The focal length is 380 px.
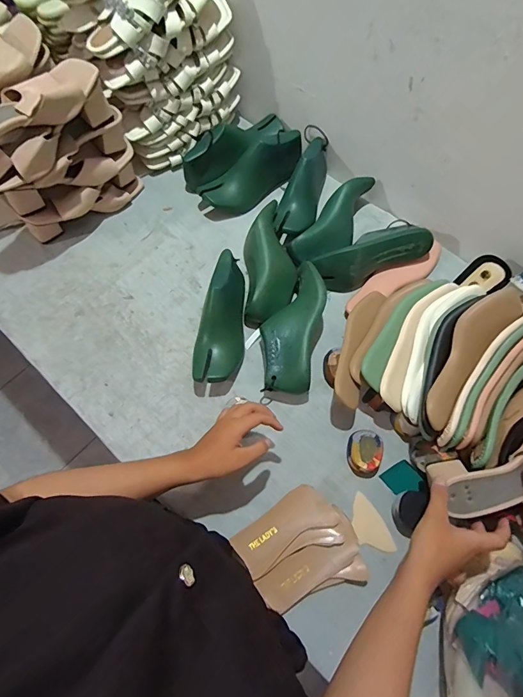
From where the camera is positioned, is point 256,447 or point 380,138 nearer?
point 256,447

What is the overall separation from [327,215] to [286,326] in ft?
0.806

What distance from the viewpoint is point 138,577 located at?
246 millimetres

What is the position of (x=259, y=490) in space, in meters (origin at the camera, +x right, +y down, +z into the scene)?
(-0.003, 0.215, 0.570)

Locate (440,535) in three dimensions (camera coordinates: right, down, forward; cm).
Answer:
(20.3, 21.1, 42.5)

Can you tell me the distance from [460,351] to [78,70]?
2.294ft

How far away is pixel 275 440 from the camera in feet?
1.973

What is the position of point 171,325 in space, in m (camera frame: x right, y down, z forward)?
(-0.161, -0.042, 0.670)

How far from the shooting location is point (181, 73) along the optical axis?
68.5 centimetres

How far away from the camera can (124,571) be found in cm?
24.7

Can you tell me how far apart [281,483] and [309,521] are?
68 millimetres

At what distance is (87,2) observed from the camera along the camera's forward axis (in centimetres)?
62.3

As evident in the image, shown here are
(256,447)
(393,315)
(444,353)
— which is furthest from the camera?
(393,315)

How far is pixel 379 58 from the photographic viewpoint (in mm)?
573

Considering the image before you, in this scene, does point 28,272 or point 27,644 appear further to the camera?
point 28,272

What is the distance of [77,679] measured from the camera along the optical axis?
0.183 m

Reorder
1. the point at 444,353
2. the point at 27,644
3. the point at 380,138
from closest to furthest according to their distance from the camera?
the point at 27,644 < the point at 444,353 < the point at 380,138

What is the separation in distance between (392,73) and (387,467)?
1.981 ft

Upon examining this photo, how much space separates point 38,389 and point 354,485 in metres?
1.246

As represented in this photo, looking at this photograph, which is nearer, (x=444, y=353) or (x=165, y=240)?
(x=444, y=353)

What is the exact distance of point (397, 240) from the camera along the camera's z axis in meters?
0.648

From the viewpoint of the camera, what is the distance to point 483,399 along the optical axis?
1.703 feet

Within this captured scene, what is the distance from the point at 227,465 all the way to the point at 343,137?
2.099 feet
